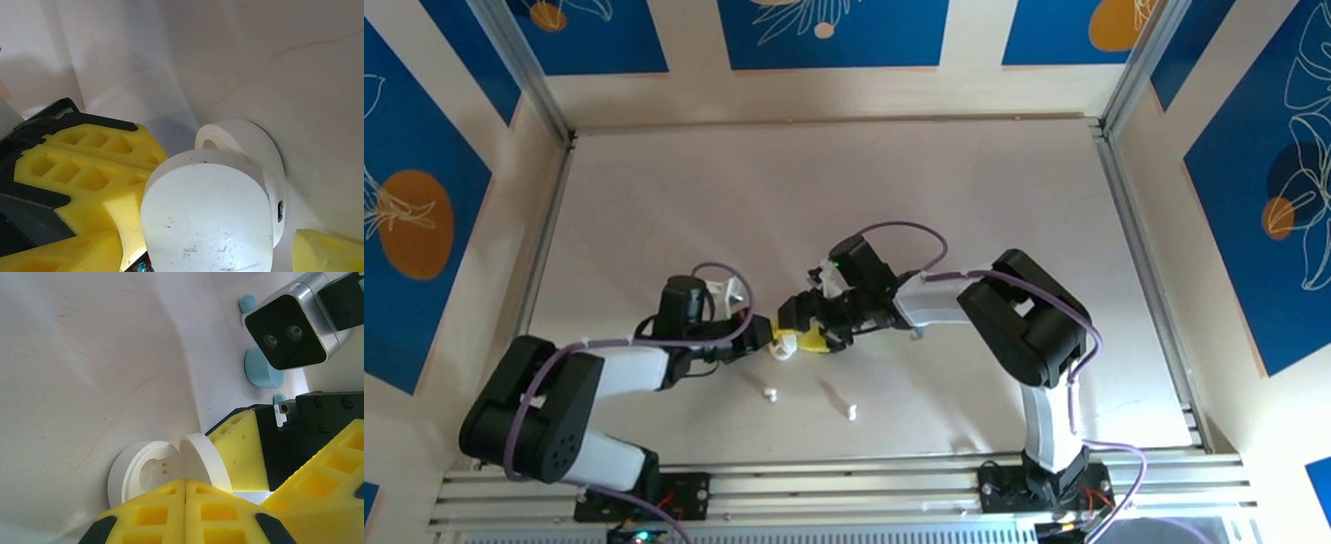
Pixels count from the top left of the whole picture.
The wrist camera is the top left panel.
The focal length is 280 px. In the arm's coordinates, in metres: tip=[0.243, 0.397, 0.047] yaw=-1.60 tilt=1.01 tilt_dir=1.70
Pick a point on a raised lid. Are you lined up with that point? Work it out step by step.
Raised lid: at (205, 232)
Spot straight below the gripper: (205, 242)
Offset right in the picture ≈ 0.004 m
Offset up in the picture ≈ 0.012 m
Picture right, in the arm's axes = (cos(yaw), sin(yaw)) = (cos(-1.60), sin(-1.60)) = (-0.029, -1.000)
Picture up, in the arm's axes = (-sin(yaw), cos(yaw)) = (1.000, -0.029)
Move = offset right × picture right + offset up × picture up = 0.004 × (-0.029, -1.000) + 0.012 × (1.000, -0.029) = (0.012, -0.004) m
Target = tip + move = (0.243, 0.397) + (0.012, -0.004) = (0.255, 0.393) m
Length of the move = √(0.012² + (-0.004)²) = 0.013 m
Lined up (within 0.02 m)? 0.013 < 0.02, so yes
